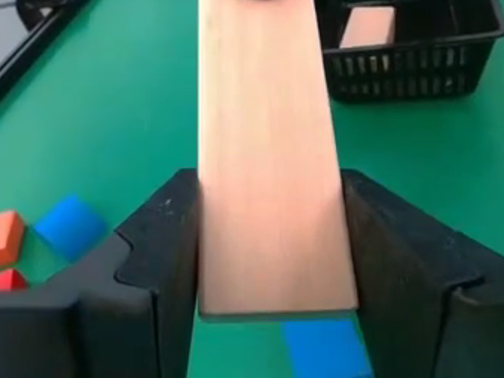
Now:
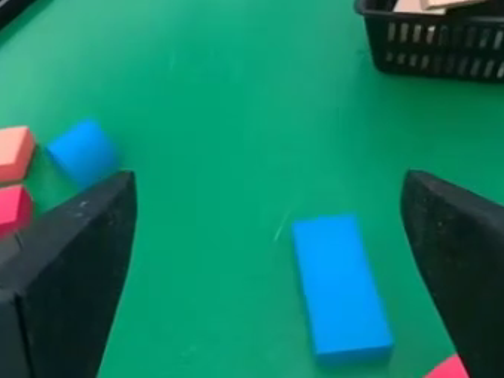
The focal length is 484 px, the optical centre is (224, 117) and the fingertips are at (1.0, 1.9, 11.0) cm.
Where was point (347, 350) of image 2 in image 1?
out of view
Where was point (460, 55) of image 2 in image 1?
[407, 78]
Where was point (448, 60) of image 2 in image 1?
[397, 83]
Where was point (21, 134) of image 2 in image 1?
[9, 219]
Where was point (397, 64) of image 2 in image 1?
[352, 94]
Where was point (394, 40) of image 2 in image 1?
[344, 74]
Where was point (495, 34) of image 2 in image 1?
[433, 54]
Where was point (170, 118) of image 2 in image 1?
[149, 179]
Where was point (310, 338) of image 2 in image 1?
out of view
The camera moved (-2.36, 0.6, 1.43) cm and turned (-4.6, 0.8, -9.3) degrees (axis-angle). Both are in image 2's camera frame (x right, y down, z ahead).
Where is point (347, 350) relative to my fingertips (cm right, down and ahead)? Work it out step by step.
In image 1: out of view, so can't triangulate
Estimated depth ≈ 18.0 cm
Right of the camera = (x - centre x) * depth / focal length = (347 - 224) * 18.0 / 484 = 4.6 cm
Down from the camera = (y - centre y) * depth / focal length = (350 - 117) * 18.0 / 484 = 8.7 cm
Offset = (right, down, depth) - fingertips = (4.6, 8.7, 18.0) - (1.0, 1.9, 11.0) = (3.6, 6.8, 7.0) cm
Between the fingers? no
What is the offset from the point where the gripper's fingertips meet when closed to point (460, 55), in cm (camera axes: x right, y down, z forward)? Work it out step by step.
In image 1: (407, 78)
Lens distortion: small
Without the rotation = (407, 78) rotated by (4.6, -0.8, 9.3) degrees = (408, 69)
Parallax in x = 408 - 460 = -52 px
Pixels from centre = 408 - 224 = 184 px
Depth = (focal length * move right - pixels from centre * move ahead) / parallax = (484 * (-2.36) - 184 * 1.43) / (-52) = (-1142.24 - 263.12) / (-52) = -1405.36 / (-52) = 27.0 cm
Right of the camera = (x - centre x) * depth / focal length = (460 - 224) * 27.0 / 484 = 13.2 cm
Down from the camera = (y - centre y) * depth / focal length = (55 - 117) * 27.0 / 484 = -3.5 cm
Offset = (right, down, depth) - fingertips = (13.2, -3.5, 27.0) - (1.0, 1.9, 11.0) = (12.2, -5.4, 16.0) cm
Between the fingers? no
